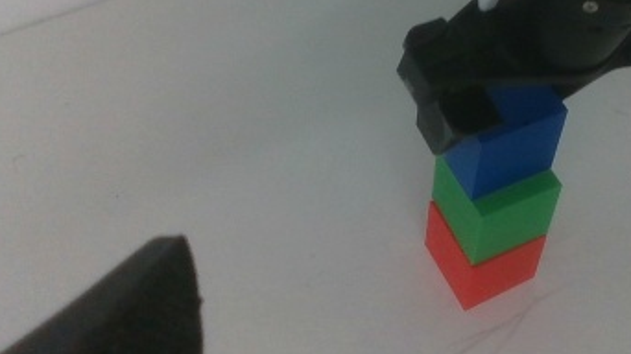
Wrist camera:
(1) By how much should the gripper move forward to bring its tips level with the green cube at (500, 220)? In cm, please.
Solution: roughly 28.0 cm
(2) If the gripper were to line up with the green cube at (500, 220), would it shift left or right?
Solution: right
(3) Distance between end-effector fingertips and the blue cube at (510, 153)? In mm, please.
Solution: roughly 295 mm
